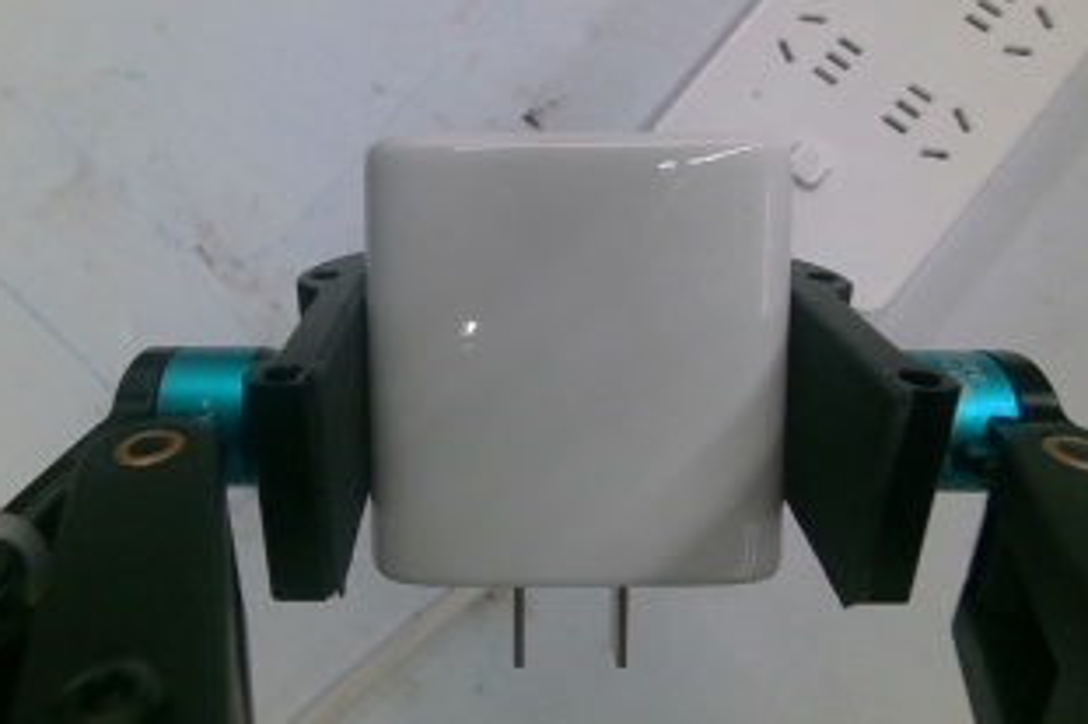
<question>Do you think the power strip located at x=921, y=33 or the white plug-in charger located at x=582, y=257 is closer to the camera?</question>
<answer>white plug-in charger</answer>
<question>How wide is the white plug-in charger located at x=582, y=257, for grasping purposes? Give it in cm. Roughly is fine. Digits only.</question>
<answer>5</answer>
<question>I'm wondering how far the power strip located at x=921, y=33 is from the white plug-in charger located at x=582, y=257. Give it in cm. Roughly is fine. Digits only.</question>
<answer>20</answer>
